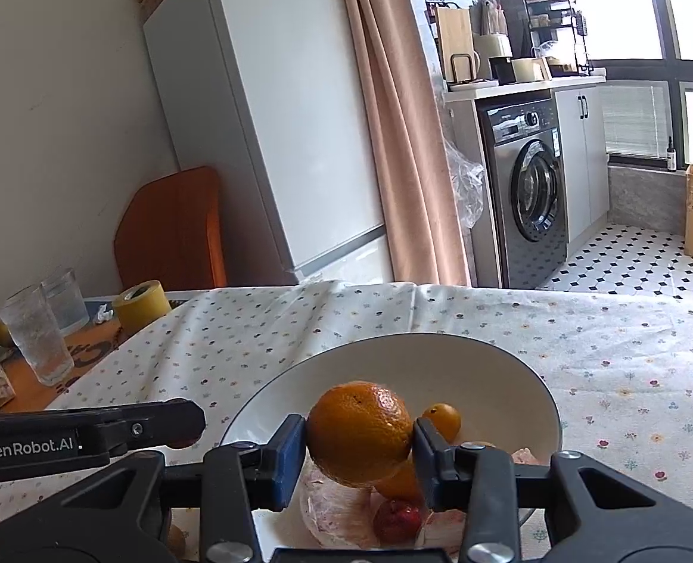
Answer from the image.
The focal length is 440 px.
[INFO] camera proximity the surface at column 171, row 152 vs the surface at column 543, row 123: The surface at column 171, row 152.
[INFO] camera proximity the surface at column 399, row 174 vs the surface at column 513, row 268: The surface at column 399, row 174.
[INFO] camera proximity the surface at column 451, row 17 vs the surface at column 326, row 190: The surface at column 326, row 190.
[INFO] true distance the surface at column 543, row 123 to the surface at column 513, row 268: 0.67 m.
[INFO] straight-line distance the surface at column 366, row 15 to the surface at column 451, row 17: 0.54 m.
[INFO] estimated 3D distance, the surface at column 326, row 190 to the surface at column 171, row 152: 0.62 m.
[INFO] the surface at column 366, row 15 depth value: 1.07 m.
